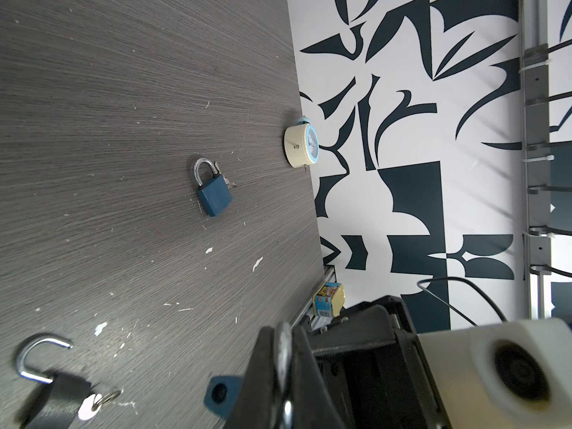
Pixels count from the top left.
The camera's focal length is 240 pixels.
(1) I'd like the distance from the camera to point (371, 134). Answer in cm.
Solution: ~60.5 cm.
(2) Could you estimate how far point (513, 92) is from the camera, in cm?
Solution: ~47.1 cm.
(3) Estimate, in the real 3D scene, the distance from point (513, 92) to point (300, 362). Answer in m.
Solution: ~0.649 m.
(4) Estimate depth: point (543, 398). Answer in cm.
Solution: ~9.1 cm.
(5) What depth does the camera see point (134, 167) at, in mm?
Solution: ~242 mm.
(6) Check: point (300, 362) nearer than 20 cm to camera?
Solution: Yes.
